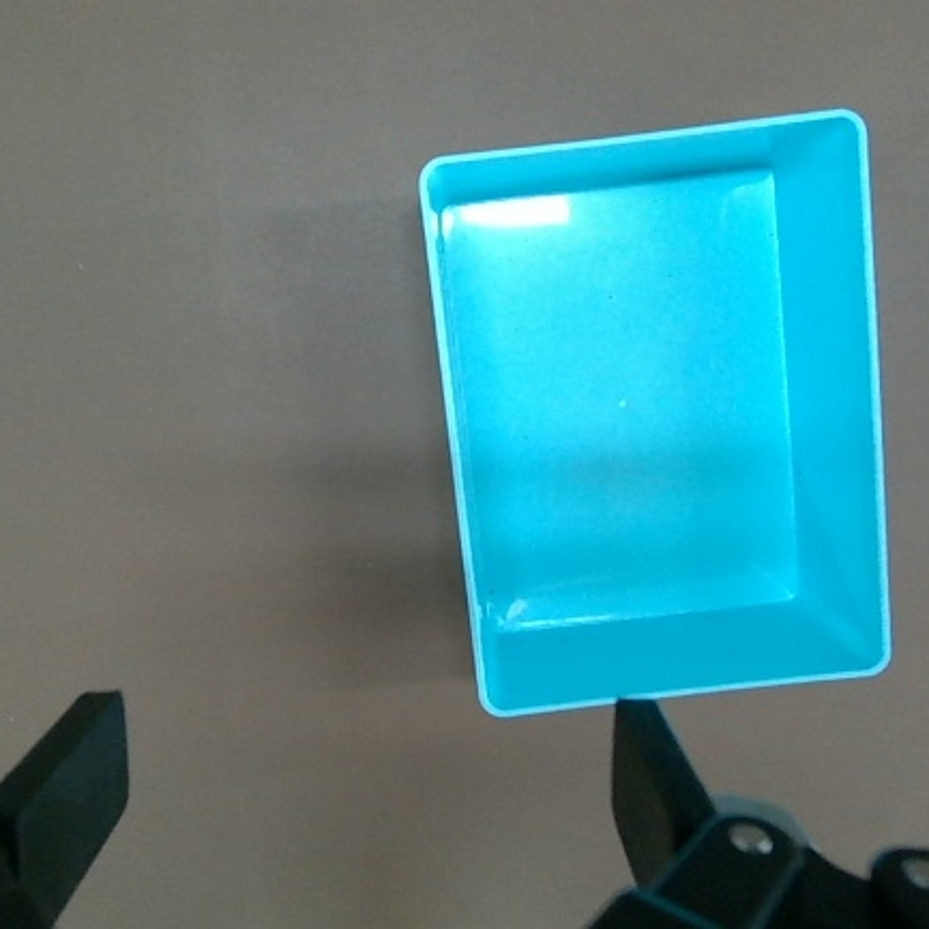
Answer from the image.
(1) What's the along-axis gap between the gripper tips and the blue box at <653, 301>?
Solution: 398 millimeters
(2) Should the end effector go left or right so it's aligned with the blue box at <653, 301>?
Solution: Right
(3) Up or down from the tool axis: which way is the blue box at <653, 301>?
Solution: Up
